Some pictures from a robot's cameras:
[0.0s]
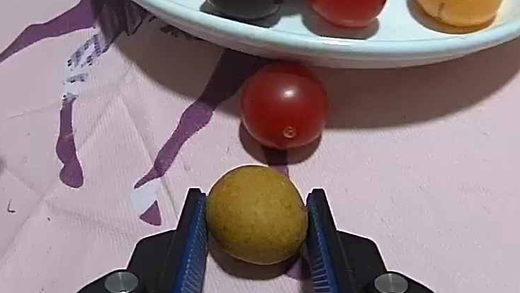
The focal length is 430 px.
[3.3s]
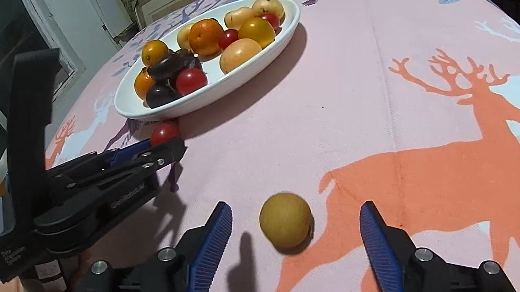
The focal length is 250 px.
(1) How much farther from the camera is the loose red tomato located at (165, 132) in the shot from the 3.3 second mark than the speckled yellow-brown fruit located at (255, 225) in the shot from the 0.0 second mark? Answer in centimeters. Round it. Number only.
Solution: 8
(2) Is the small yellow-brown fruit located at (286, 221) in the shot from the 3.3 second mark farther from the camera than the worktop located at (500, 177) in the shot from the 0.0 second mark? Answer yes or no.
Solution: no
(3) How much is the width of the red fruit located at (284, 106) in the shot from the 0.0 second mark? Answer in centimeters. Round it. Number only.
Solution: 3
